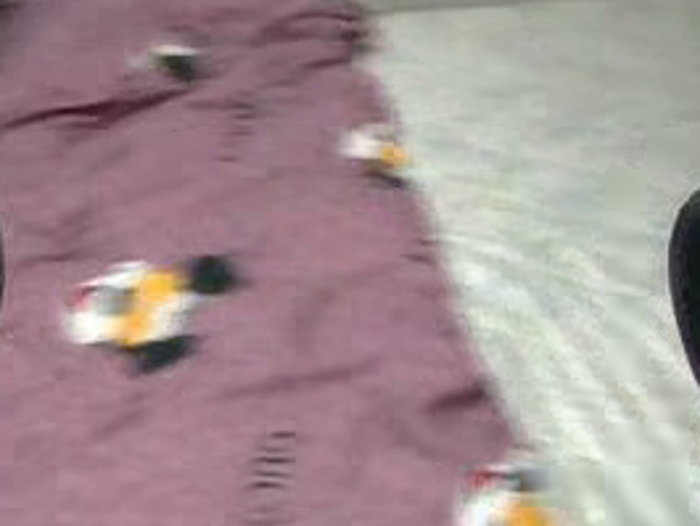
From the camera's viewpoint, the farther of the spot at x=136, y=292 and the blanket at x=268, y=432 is the spot at x=136, y=292.
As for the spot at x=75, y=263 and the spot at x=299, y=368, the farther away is the spot at x=75, y=263.
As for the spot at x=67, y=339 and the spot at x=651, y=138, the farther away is the spot at x=651, y=138.
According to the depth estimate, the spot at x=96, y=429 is 0.676 metres from the camera.
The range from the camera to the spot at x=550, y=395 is 0.713 metres.
